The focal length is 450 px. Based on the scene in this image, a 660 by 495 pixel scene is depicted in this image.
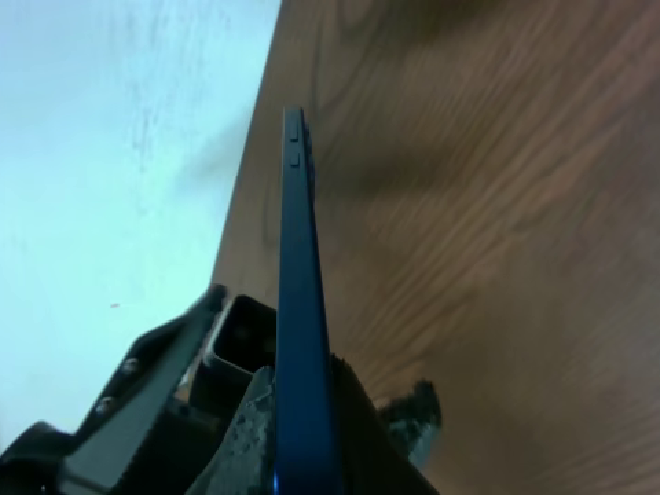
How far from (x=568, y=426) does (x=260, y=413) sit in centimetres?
36.9

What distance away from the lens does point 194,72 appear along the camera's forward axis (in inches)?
18.17

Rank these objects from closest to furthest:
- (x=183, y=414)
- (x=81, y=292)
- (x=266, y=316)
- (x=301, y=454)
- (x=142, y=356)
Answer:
(x=301, y=454)
(x=142, y=356)
(x=183, y=414)
(x=266, y=316)
(x=81, y=292)

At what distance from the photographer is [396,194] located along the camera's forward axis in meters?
0.429

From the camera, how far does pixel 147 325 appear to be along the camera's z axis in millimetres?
712

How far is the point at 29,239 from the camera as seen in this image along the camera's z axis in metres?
0.470

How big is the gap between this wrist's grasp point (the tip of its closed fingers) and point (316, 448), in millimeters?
28

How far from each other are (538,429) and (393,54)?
1.123 ft

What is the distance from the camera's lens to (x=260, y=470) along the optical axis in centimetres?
6.0

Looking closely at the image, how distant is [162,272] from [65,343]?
0.568ft

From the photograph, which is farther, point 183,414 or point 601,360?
point 601,360

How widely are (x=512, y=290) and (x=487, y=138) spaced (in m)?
0.123

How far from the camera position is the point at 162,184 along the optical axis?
536 mm

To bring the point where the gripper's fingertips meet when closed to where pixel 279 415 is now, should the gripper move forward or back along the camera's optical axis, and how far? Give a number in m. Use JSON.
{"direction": "back", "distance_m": 0.022}

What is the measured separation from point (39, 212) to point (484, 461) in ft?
1.699

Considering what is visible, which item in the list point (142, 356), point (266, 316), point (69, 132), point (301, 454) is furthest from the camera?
point (69, 132)

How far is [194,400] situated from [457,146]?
0.920ft

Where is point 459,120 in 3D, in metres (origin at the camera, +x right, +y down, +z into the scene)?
(0.104, -0.103, 0.368)

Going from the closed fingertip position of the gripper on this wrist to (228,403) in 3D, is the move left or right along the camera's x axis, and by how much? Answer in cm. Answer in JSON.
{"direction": "left", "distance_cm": 4.5}

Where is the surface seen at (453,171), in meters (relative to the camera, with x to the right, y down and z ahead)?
(0.102, -0.064, 0.384)

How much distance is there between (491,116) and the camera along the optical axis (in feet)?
1.146

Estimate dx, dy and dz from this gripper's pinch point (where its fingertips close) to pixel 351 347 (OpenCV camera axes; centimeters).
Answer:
(3.2, 8.2, 43.3)

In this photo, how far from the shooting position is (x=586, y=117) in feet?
1.005

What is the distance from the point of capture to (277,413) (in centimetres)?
7.3

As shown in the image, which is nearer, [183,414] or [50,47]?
[183,414]

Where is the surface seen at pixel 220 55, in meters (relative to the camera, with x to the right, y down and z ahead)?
(-0.118, -0.206, 0.469)

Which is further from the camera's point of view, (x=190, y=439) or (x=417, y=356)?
(x=417, y=356)
